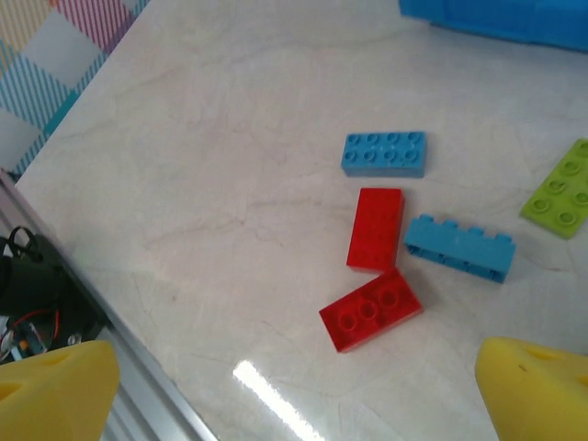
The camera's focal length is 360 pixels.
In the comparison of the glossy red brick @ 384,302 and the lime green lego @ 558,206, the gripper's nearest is the glossy red brick.
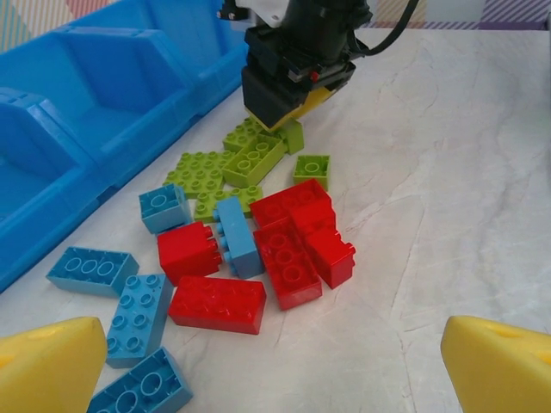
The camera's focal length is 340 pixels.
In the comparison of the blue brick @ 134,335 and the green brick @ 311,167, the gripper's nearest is the blue brick.
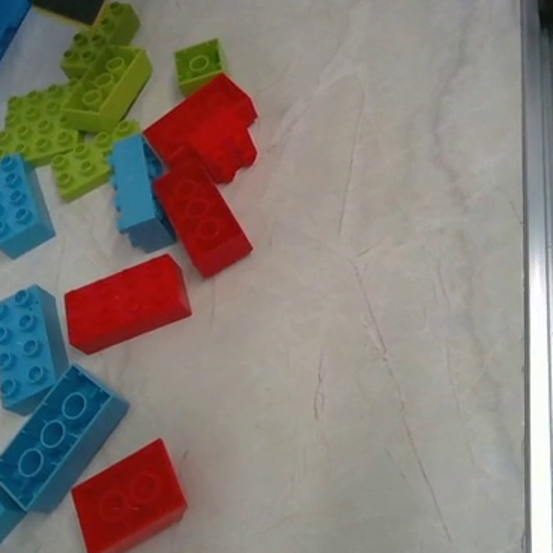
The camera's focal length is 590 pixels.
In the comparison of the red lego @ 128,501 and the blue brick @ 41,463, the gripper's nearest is the red lego.
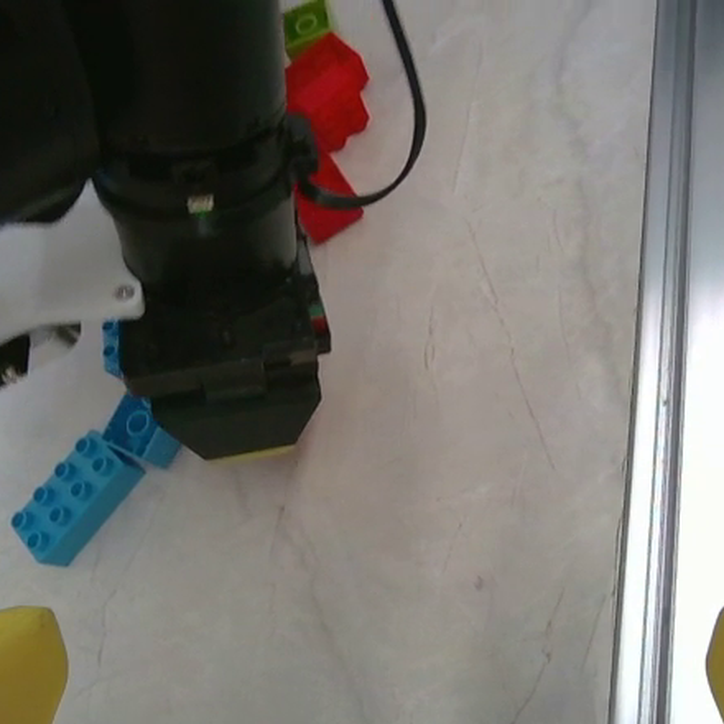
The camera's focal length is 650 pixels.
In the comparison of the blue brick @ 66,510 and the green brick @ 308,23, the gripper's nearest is the blue brick.
